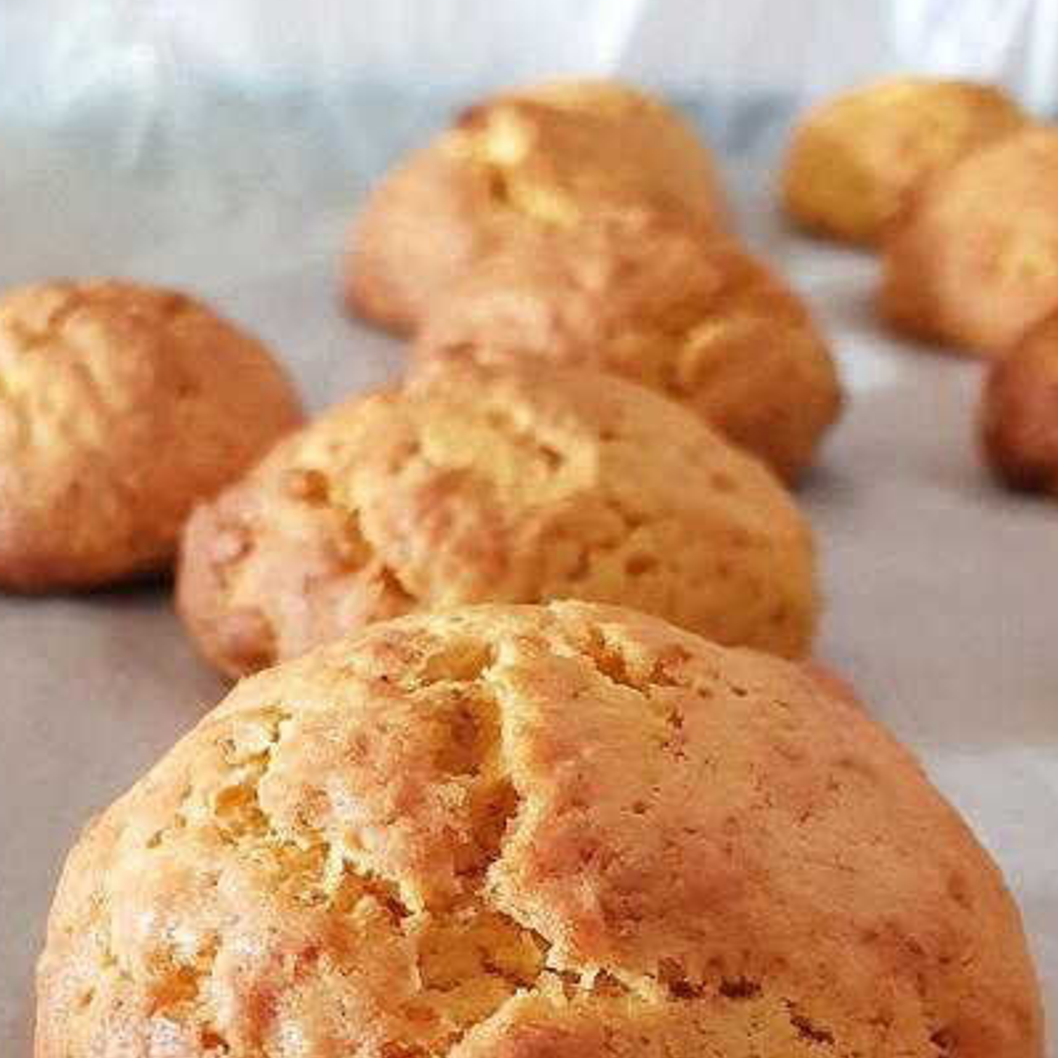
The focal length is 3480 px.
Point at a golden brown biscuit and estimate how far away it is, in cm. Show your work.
Position in the image: (539, 977)
Edge pixels: (46, 961), (1032, 993)
Apparent size = √((1032 − 46)² + (993 − 961)²) = 987 px
Physical size ≈ 7.2 cm
Depth = focal length × physical size ÷ apparent size = 3480 × 7.2 ÷ 987 = 25.4 cm
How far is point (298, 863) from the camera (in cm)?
25.5
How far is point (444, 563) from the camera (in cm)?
32.9
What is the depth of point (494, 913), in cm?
25.4
